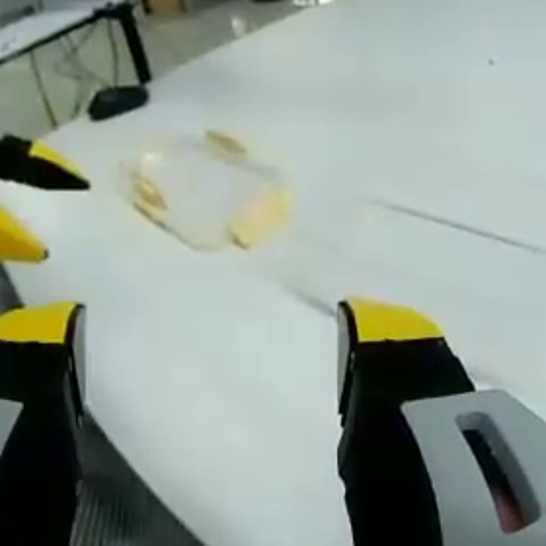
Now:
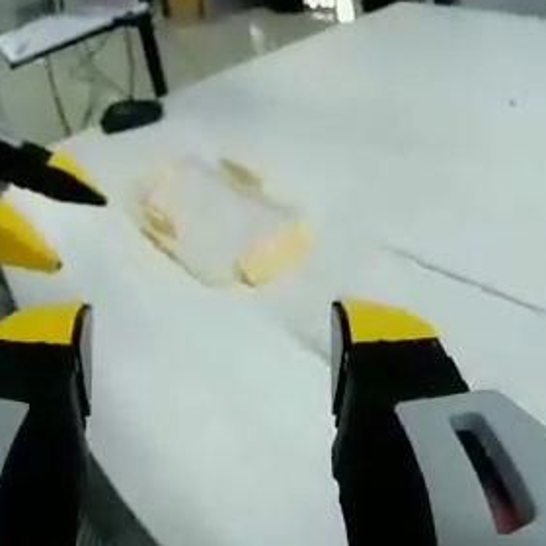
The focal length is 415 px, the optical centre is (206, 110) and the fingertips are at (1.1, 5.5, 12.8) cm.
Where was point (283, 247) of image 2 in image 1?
[273, 209]
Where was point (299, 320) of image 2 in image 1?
[294, 277]
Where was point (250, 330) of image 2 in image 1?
[242, 291]
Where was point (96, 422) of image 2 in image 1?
[95, 400]
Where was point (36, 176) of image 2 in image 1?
[19, 168]
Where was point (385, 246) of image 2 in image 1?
[374, 201]
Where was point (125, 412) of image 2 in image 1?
[120, 400]
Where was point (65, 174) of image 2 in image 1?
[49, 164]
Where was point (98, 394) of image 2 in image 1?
[92, 387]
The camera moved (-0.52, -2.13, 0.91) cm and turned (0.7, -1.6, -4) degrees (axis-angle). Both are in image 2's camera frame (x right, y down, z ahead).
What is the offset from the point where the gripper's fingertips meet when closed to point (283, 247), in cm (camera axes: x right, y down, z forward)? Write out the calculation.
Same point in image 1: (273, 209)
Lens distortion: too large to triangulate
Depth by eye ≈ 32.3 cm
Right of the camera ≈ 6.3 cm
Down from the camera ≈ 11.3 cm
From the fingertips = (right, down, depth) - fingertips = (6.3, 11.3, 32.3) - (1.1, 5.5, 12.8) = (5.2, 5.8, 19.5) cm
Would the fingertips close on that exact spot? no
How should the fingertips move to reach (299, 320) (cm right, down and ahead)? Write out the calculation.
Same point in image 1: (294, 277)
Lens distortion: too large to triangulate
Depth by eye ≈ 25.2 cm
Right of the camera ≈ 6.3 cm
Down from the camera ≈ 14.4 cm
From the fingertips = (right, down, depth) - fingertips = (6.3, 14.4, 25.2) - (1.1, 5.5, 12.8) = (5.2, 8.9, 12.4) cm
Would the fingertips close on that exact spot? no
